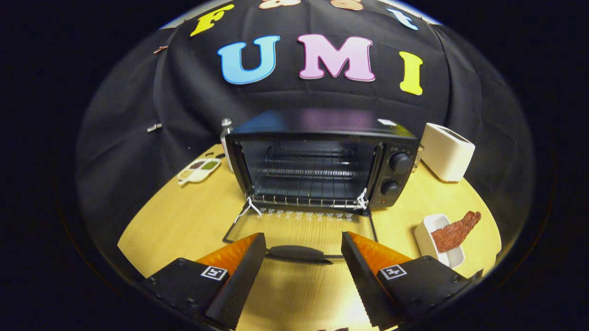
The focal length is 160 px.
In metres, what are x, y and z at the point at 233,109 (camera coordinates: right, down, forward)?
(-0.326, -0.342, 0.741)

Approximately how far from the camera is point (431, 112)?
59.3cm

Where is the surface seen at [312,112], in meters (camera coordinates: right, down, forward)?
(0.038, -0.135, 0.334)

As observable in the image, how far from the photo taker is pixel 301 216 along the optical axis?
0.974ft

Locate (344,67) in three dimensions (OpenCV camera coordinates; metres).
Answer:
(0.221, -0.522, 0.565)

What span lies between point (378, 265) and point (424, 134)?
0.572 meters

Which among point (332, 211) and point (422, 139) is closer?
point (332, 211)

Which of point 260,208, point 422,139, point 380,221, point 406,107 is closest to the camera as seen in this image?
point 380,221

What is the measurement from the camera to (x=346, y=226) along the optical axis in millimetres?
262

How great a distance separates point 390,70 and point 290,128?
73.0 cm

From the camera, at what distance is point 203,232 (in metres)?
0.266

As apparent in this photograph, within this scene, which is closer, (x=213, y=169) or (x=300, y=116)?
(x=300, y=116)

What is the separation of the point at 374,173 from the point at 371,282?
0.201m

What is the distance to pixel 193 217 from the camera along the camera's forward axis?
0.308 metres

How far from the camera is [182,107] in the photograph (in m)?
0.705

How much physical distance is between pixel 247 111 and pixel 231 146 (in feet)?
1.952

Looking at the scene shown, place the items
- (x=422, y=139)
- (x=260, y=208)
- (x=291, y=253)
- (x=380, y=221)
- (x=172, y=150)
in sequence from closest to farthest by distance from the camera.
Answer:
(x=291, y=253)
(x=380, y=221)
(x=260, y=208)
(x=422, y=139)
(x=172, y=150)

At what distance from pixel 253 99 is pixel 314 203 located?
67.6cm

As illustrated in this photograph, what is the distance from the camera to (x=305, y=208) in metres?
0.304

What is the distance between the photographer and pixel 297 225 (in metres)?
0.278

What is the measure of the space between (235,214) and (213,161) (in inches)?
11.70

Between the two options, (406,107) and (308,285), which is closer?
(308,285)

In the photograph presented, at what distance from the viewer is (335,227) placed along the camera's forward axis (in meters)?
0.263
